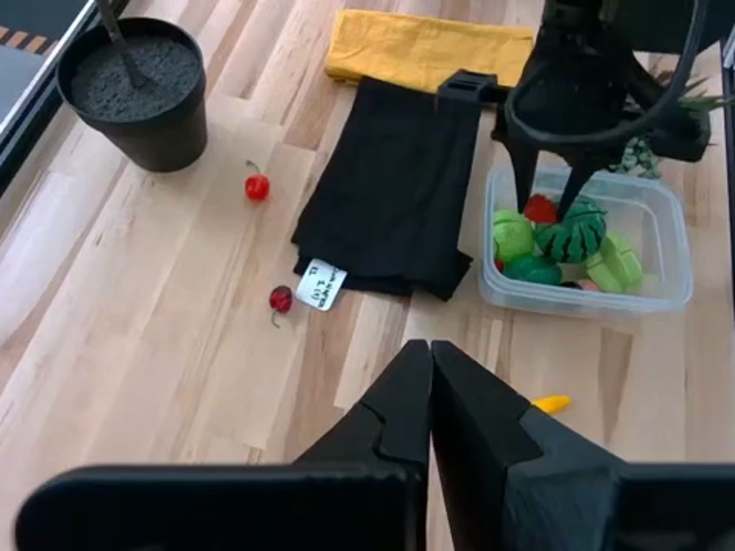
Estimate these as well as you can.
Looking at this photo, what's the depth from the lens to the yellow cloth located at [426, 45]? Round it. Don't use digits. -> fifty-nine centimetres
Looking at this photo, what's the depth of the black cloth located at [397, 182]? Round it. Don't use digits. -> fifty-one centimetres
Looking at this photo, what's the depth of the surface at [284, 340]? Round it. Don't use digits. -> forty-five centimetres
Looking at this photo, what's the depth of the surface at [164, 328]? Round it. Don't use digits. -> forty-five centimetres
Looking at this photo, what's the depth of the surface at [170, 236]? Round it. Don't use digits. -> forty-eight centimetres
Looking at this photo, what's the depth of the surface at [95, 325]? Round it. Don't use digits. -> forty-five centimetres
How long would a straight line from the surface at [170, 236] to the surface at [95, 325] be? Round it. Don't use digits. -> ten centimetres
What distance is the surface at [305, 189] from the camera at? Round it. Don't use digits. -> fifty-one centimetres
